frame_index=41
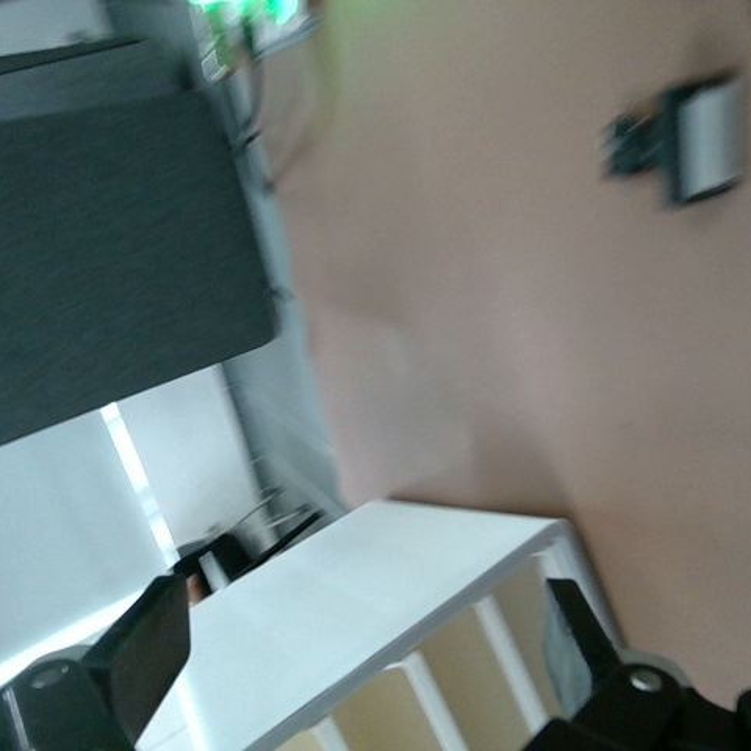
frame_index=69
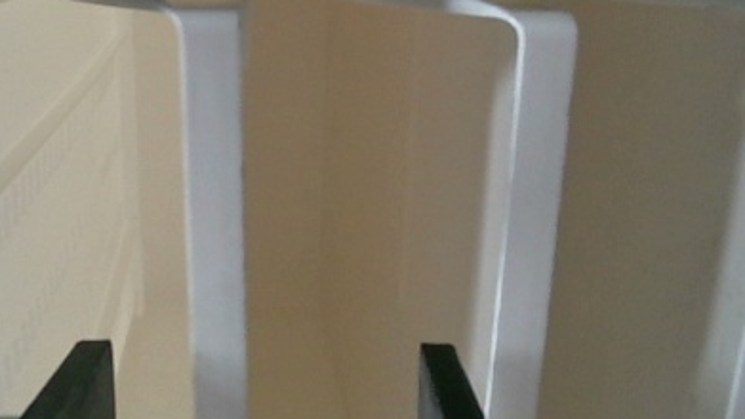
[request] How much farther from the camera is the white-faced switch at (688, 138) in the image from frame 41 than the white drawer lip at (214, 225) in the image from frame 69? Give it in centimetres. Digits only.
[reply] 10.0
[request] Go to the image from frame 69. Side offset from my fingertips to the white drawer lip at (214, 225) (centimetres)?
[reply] left: 0.9
